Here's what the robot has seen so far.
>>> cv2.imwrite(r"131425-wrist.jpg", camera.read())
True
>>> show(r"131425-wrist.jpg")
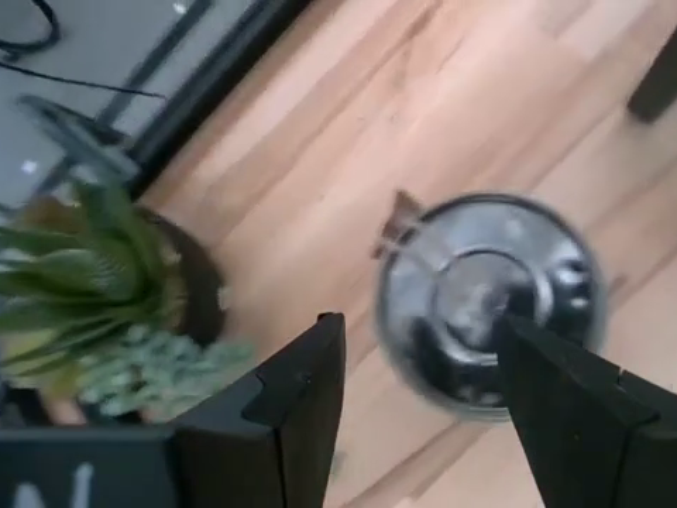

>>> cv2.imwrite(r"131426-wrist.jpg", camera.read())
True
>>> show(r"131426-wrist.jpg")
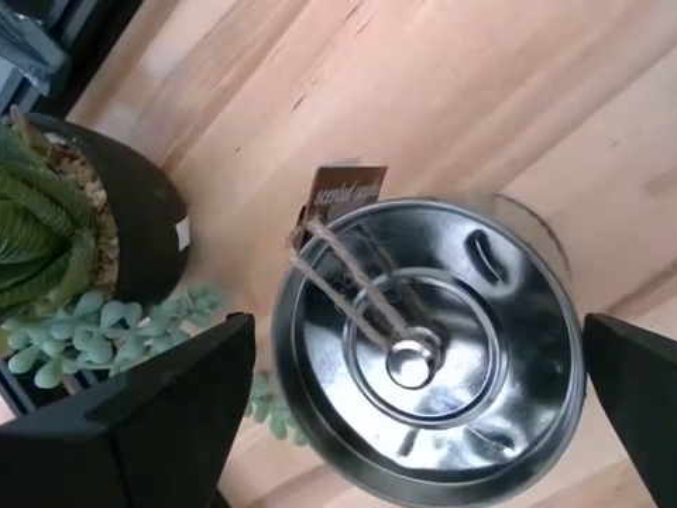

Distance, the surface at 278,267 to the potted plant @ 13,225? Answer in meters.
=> The distance is about 0.104 m.
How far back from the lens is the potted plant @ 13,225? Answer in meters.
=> Maybe 0.143 m.
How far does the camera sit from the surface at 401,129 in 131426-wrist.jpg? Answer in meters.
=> I'd estimate 0.188 m.
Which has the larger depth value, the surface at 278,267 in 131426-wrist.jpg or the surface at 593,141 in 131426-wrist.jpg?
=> The surface at 278,267 in 131426-wrist.jpg, it's more distant.
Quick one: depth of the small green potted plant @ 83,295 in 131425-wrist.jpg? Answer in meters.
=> That's 0.192 m.
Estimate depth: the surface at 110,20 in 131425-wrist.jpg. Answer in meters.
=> About 1.557 m from the camera.
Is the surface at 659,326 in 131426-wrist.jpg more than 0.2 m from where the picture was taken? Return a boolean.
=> False
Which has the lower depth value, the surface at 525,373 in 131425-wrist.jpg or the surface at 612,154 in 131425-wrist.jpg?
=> Looks like the surface at 525,373 in 131425-wrist.jpg.
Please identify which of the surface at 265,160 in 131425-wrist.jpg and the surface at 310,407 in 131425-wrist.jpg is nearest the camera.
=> It's the surface at 310,407 in 131425-wrist.jpg.
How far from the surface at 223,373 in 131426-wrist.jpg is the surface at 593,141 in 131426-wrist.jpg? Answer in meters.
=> Around 0.149 m.
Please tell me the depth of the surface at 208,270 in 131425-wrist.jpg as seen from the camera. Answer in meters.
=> Around 0.254 m.
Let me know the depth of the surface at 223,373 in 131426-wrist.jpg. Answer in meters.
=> Roughly 0.090 m.
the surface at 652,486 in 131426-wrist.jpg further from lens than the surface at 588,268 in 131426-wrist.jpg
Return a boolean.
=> False
